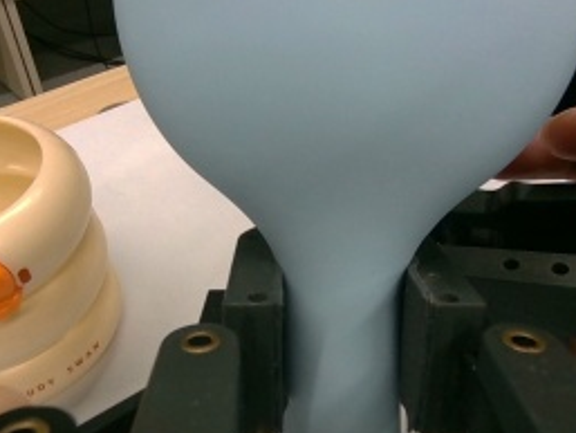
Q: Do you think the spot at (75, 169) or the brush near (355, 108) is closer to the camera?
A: the brush near (355, 108)
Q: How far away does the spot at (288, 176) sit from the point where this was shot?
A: 7.7 cm
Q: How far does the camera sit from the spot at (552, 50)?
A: 6.9 cm
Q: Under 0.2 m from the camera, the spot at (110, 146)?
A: no
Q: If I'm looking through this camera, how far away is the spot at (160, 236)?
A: 30.2 cm
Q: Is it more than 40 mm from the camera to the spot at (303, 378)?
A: yes
